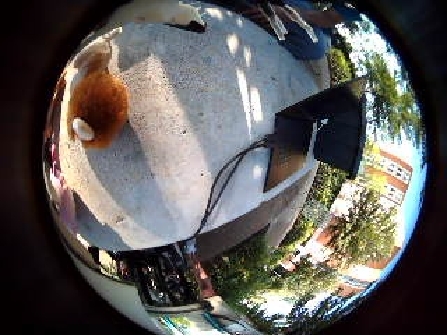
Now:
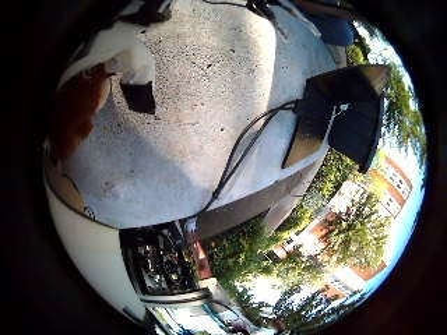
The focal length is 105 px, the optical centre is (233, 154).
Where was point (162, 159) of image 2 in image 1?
[159, 200]
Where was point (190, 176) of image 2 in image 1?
[182, 210]
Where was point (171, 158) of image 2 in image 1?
[165, 199]
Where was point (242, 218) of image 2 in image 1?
[242, 236]
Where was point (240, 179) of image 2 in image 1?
[225, 207]
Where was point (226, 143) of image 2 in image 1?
[207, 183]
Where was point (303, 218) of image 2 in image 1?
[307, 228]
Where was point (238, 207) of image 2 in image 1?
[234, 227]
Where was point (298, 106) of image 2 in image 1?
[268, 142]
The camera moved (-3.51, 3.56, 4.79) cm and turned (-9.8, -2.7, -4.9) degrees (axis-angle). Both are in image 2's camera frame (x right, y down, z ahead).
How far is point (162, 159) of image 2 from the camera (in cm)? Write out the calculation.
Match in image 1: (159, 200)
Lens distortion: too large to triangulate
Estimated depth ≈ 12.0 cm
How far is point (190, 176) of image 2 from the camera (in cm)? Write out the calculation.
Match in image 1: (182, 210)
Lens distortion: too large to triangulate
Estimated depth ≈ 15.4 cm
